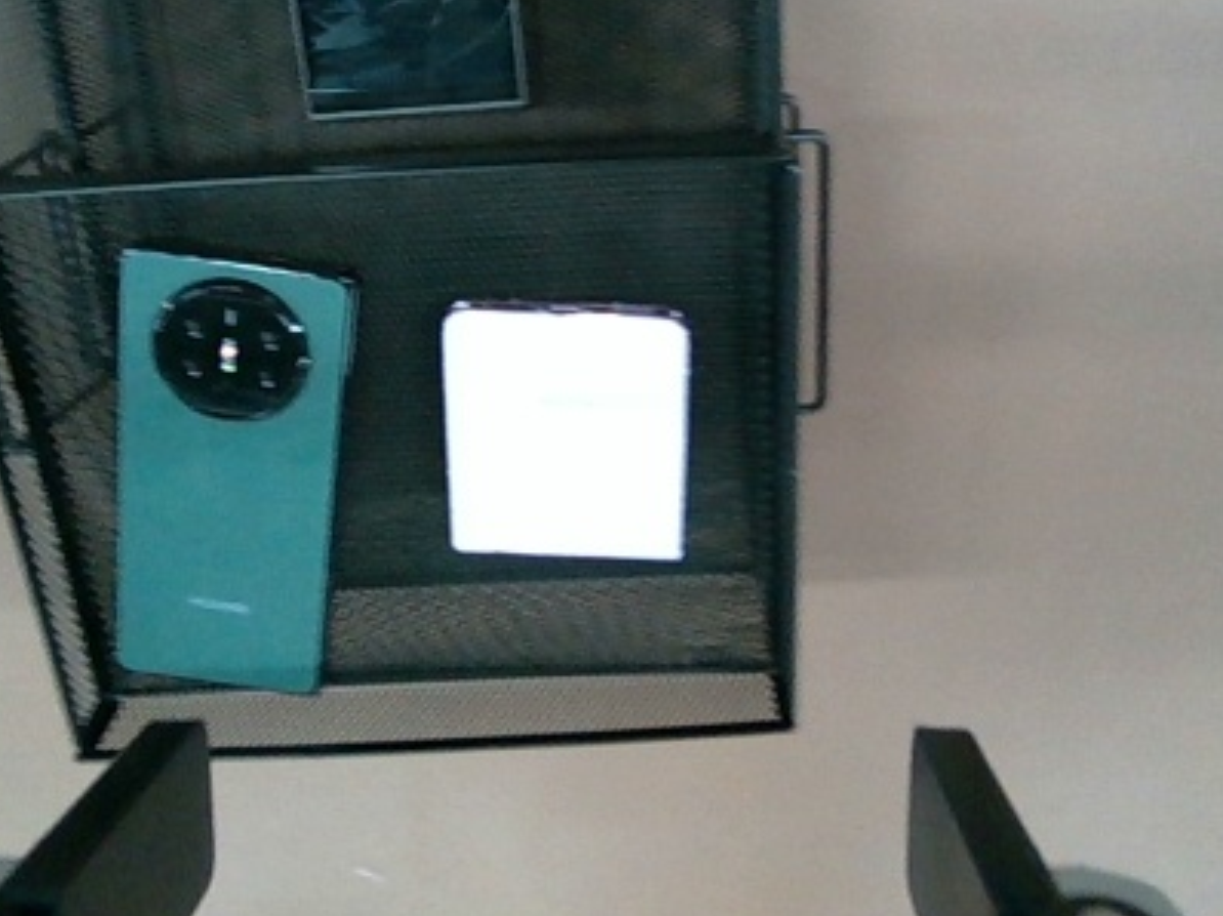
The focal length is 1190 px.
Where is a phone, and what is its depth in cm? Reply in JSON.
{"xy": [235, 348], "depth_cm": 36.5}
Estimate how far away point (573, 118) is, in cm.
47.7
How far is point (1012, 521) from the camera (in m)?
0.545
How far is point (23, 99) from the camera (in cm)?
37.9
